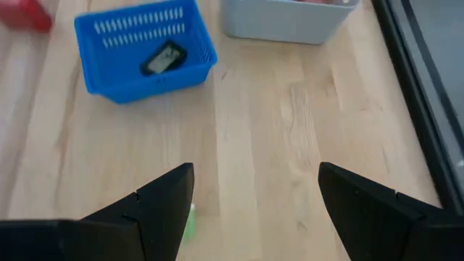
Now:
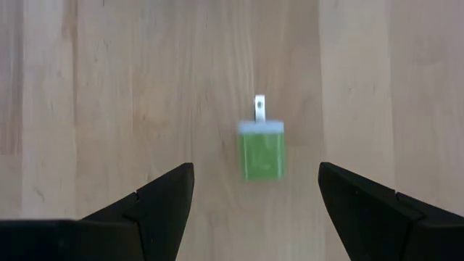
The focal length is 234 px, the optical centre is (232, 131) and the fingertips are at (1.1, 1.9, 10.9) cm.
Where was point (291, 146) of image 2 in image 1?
[200, 216]
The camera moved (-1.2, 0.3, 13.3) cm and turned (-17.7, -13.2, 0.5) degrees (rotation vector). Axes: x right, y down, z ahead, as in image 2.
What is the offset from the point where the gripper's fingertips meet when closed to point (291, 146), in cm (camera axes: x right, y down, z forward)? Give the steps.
In image 1: (200, 216)
Lens distortion: small
With the camera's turn undone = (200, 216) rotated by (17.7, 13.2, -0.5) degrees = (255, 140)
Disparity in x = 255 − 291 = -36 px
Pixels from centre = 255 − 232 = 23 px
Depth = (focal length × move right − pixels from centre × move ahead) / disparity = (234 × (-1.2) − 23 × 13.3) / (-36) = (-280.8 − 305.9) / (-36) = -586.7 / (-36) = 16.3 cm
Right of the camera = (x − centre x) × depth / focal length = (291 − 232) × 16.3 / 234 = 4.1 cm
Down from the camera = (y − centre y) × depth / focal length = (146 − 131) × 16.3 / 234 = 1.0 cm
Offset = (right, down, depth) − fingertips = (4.1, 1.0, 16.3) − (1.1, 1.9, 10.9) = (3.0, -0.9, 5.4) cm
Between the fingers? no
